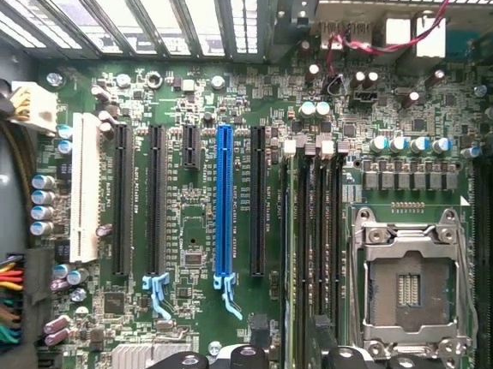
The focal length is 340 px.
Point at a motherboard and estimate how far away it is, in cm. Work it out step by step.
Location: (233, 204)
Edges: (31, 230), (477, 223)
Size in pixels = √((477 − 31)² + (230 − 223)²) = 446 px
Physical size ≈ 27.7 cm
Depth = focal length × physical size ÷ size in pixels = 340 × 27.7 ÷ 446 = 21.1 cm
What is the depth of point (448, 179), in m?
0.21
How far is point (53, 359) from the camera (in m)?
0.20
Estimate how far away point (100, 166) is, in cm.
20.7
